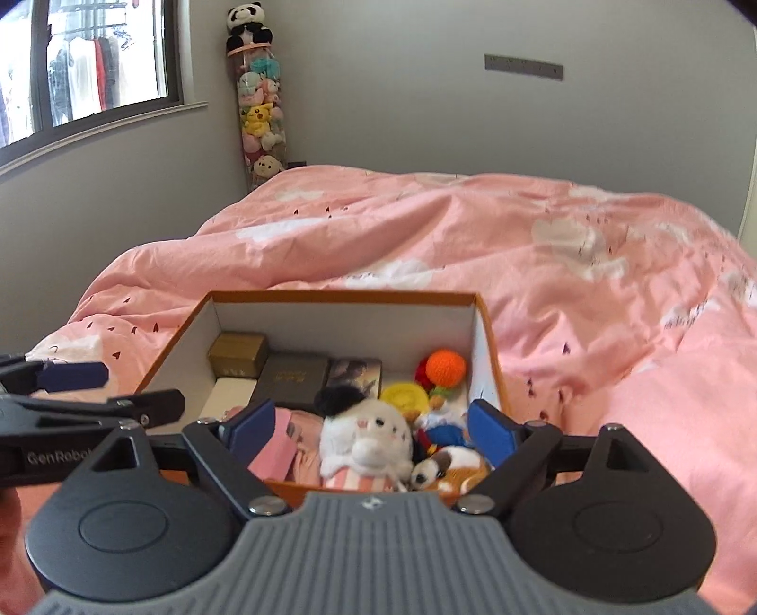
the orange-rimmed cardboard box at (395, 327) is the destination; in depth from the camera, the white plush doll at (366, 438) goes farther
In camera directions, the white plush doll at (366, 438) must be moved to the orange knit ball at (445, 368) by 80 mm right, 39 mm up and 102 mm forward.
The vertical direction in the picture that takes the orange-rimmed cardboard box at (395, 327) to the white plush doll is down.
